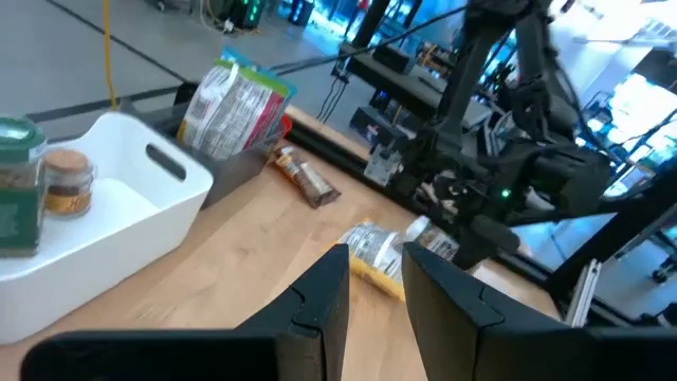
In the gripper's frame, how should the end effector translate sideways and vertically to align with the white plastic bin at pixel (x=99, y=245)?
left by 17.7 cm and down by 5.8 cm

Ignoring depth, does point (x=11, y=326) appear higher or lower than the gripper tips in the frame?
lower

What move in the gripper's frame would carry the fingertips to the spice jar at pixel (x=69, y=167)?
left by 24.7 cm, down by 2.4 cm and forward by 18.7 cm

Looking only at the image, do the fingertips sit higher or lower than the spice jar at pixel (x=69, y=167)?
lower

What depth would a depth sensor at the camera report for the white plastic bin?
23.4 cm

